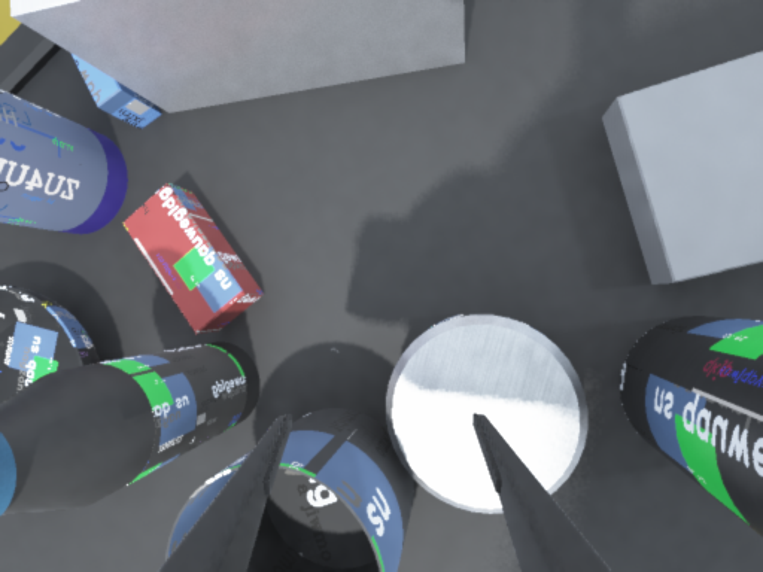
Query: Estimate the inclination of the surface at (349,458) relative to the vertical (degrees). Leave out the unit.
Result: 0
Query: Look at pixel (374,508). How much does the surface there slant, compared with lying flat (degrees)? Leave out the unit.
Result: 90
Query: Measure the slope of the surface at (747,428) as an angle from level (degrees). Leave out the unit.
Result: 90
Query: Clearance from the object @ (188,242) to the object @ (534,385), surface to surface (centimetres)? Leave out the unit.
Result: 8
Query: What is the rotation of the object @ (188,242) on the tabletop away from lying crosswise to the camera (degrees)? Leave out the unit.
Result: 53
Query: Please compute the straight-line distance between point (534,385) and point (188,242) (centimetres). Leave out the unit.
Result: 18
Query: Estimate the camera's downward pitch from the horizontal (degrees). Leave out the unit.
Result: 79
